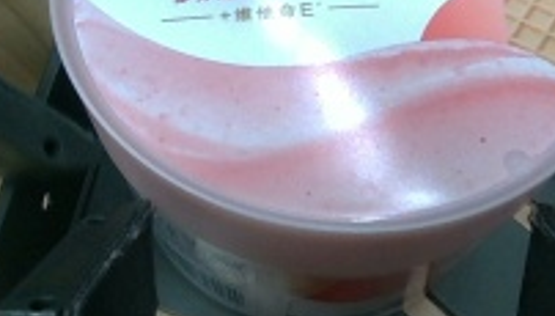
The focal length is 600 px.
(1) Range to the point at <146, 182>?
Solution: The depth is 8.3 cm.
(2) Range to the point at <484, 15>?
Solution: The depth is 10.1 cm.
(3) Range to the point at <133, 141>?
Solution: The depth is 9.2 cm.
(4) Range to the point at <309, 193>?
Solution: The depth is 8.9 cm.
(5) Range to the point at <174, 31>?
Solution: The depth is 9.8 cm.
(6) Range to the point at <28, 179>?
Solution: The depth is 12.8 cm.
